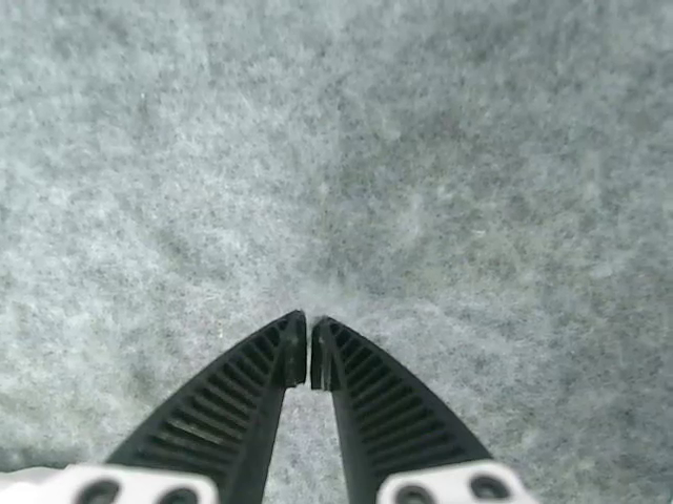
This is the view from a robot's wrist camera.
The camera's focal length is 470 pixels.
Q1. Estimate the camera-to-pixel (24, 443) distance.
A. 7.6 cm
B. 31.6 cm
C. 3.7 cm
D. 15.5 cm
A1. D.

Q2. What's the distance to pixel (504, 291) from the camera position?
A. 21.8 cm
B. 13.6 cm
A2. B.

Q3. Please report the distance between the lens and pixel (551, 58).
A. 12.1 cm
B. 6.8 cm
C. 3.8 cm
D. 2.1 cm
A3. A.

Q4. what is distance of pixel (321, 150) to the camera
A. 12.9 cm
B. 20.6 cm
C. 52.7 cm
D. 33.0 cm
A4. A.

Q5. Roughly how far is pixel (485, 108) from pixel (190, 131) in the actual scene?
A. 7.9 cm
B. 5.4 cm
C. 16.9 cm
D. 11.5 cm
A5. A.

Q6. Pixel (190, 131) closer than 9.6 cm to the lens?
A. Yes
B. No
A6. B.

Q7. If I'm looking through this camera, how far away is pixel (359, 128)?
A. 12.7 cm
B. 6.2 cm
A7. A.

